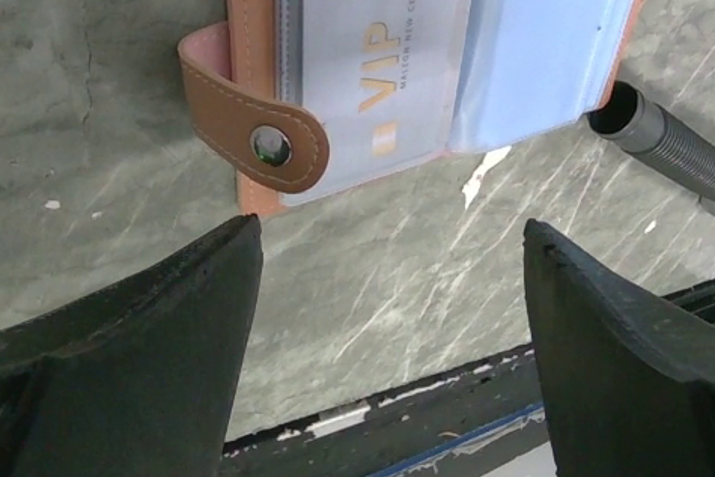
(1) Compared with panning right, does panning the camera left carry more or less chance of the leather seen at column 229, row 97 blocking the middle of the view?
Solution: More
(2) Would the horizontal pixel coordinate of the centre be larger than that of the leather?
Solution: Yes
